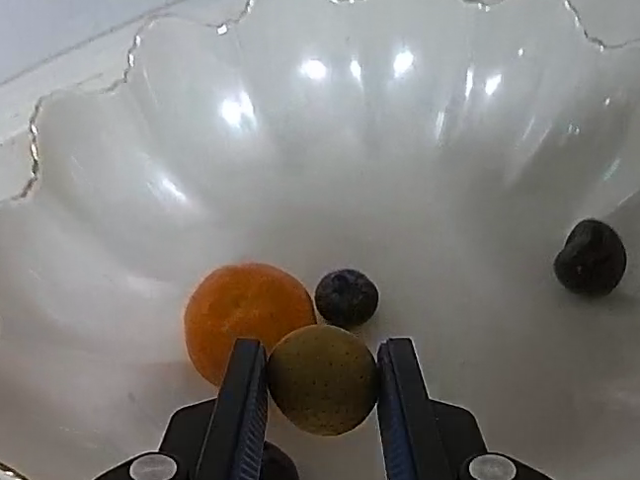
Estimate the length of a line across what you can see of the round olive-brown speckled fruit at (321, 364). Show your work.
True size ≈ 2.2 cm
Opposite edges: (317, 324), (328, 436)
Apparent size = sqrt((328 - 317)^2 + (436 - 324)^2) = 113 px
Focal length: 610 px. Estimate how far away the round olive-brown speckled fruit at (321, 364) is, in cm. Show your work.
Distance = focal length * true size / apparent size = 610 * 2.2 / 113 = 11.9 cm
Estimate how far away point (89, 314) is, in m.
0.21
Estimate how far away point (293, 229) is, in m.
0.25
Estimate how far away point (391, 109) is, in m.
0.28
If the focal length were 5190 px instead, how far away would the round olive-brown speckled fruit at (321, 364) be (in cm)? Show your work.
Distance = focal length * true size / apparent size = 5190 * 2.2 / 113 = 101.0 cm
